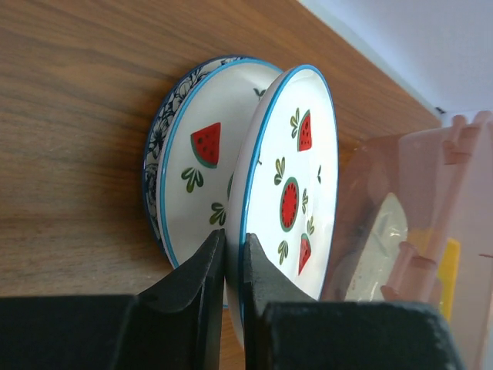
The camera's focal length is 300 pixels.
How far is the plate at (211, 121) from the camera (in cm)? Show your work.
True size ~ 15.7 cm
Edges: (167, 254), (239, 60)
Size in pixels = sqrt((239 - 167)**2 + (254 - 60)**2) = 207 px
Distance from the camera = focal length * true size / size in pixels = 300 * 15.7 / 207 = 22.8 cm
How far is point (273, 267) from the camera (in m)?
0.098
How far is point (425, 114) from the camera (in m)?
0.666
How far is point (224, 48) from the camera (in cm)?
27.7
